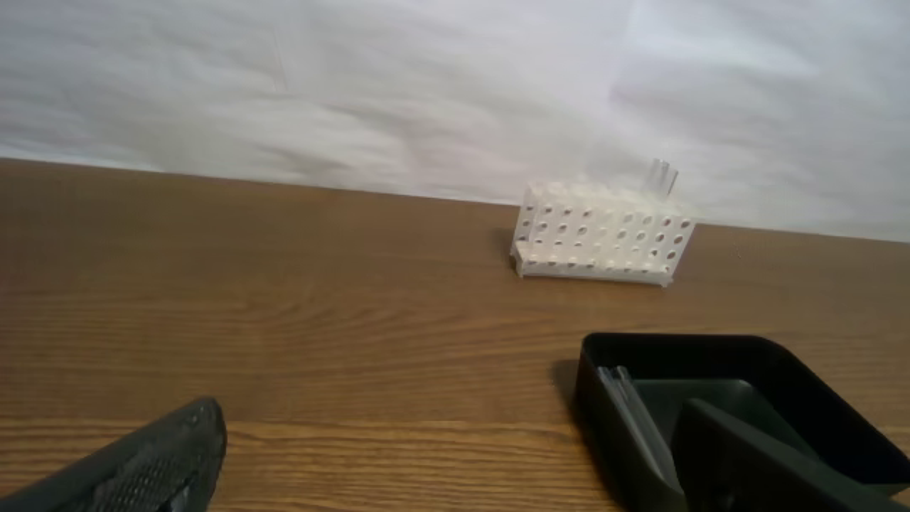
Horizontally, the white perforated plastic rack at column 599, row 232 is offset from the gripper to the right.
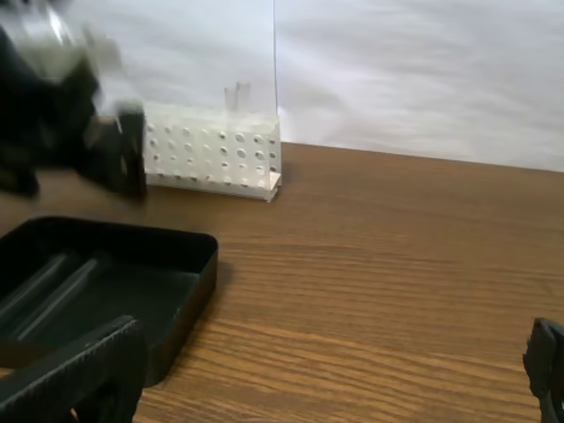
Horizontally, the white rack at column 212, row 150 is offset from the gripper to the left.
